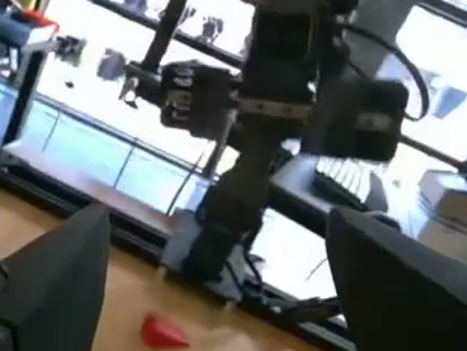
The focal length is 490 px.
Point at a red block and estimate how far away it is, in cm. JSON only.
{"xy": [166, 330], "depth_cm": 58.3}
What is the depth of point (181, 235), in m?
0.787
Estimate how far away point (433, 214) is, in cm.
326.4
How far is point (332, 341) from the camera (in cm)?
70.6
